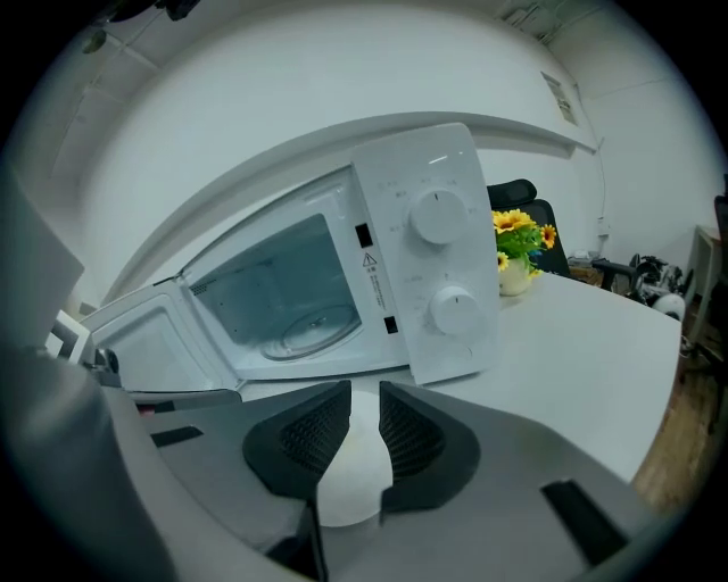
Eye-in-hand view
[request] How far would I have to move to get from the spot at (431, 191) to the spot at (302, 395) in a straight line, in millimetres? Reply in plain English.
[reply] 143 mm
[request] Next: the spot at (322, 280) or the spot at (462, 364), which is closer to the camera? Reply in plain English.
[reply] The spot at (462, 364) is the nearer one.
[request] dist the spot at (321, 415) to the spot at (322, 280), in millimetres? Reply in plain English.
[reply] That's roughly 422 mm.
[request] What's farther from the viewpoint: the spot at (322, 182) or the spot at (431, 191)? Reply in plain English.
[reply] I'd go with the spot at (322, 182).
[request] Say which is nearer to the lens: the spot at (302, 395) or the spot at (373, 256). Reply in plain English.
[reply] Going with the spot at (302, 395).
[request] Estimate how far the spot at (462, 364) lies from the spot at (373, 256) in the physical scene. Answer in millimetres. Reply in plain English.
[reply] Just about 147 mm.
